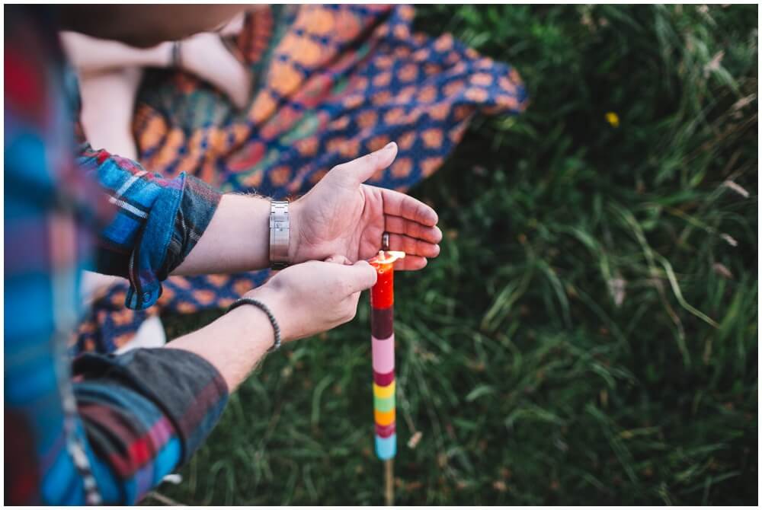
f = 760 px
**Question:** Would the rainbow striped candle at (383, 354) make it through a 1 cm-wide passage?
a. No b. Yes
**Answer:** a

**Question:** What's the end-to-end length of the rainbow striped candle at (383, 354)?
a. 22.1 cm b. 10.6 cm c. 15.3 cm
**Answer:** a

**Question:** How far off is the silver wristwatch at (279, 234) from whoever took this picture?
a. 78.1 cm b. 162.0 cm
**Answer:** a

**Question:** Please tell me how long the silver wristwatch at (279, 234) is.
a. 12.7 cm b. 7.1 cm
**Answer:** b

